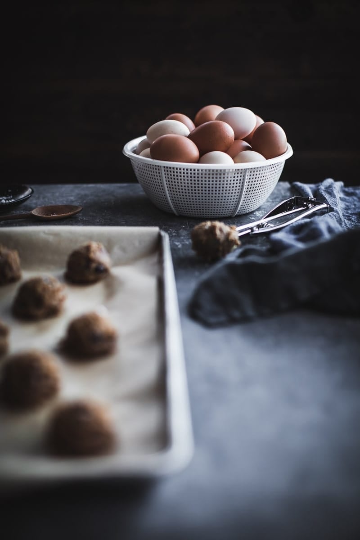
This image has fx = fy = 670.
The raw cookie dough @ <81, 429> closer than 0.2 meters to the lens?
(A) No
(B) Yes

A

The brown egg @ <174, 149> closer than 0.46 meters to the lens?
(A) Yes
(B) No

B

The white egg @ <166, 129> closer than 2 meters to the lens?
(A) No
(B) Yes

B

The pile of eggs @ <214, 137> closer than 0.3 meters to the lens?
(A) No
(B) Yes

A

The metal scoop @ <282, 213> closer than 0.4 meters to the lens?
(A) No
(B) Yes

A

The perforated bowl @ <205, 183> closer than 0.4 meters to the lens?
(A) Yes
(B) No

B

